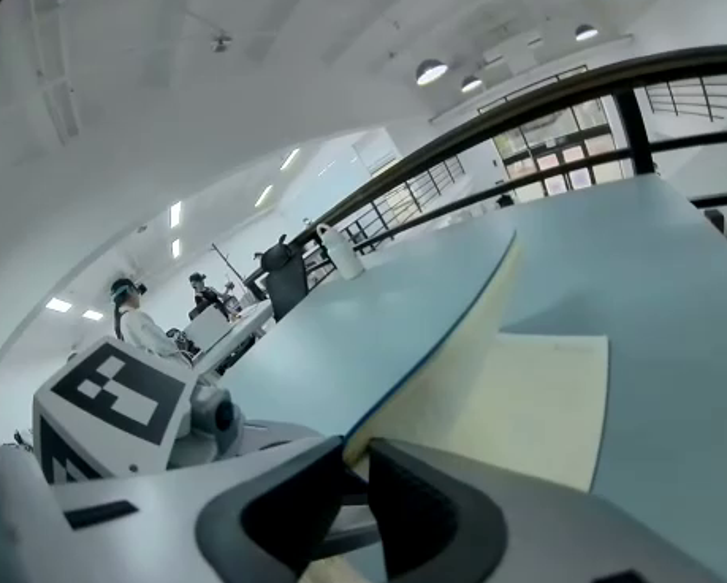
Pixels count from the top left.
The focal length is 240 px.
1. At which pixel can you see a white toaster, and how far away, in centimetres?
I can't see the white toaster here.
2. Point to a cream page.
(x=517, y=398)
3. Compute the depth of point (x=238, y=335) in camera coordinates. No need to be exact.
Around 148 cm.
